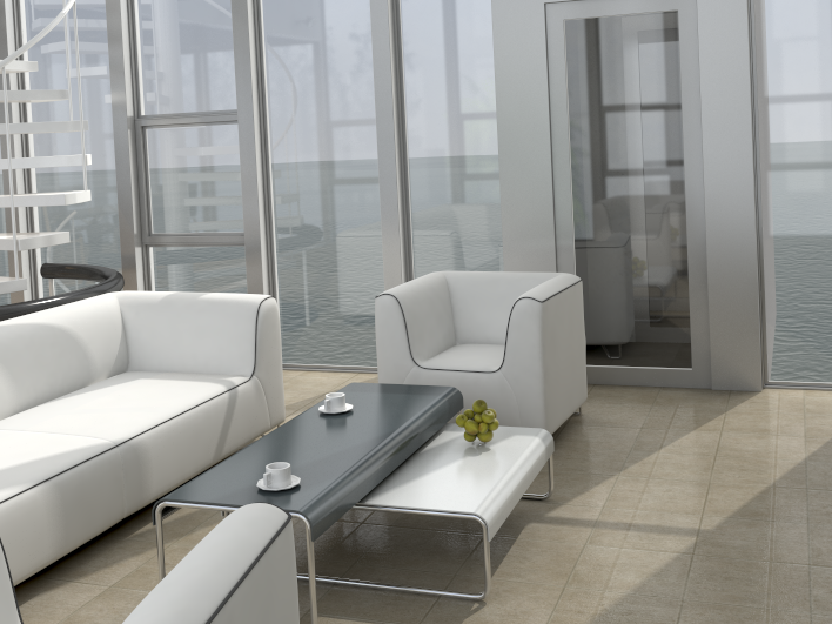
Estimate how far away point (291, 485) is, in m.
3.14
